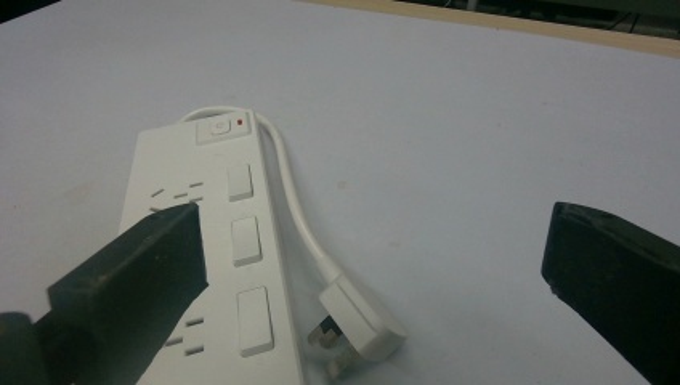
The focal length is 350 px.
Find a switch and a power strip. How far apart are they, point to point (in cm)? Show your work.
Switch: at (255, 340), depth ~ 14.5 cm
Power strip: at (199, 161), depth ~ 22.8 cm
Difference in the image plane ~ 10.0 cm
Depth difference = 22.8 - 14.5 = 8.3 cm
Straight-line distance = sqrt(difference in the image plane**2 + depth difference**2) = sqrt(10.0**2 + 8.3**2) = 13.0 cm
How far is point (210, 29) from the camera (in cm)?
42.5
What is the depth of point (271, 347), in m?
0.145
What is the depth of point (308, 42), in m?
0.386
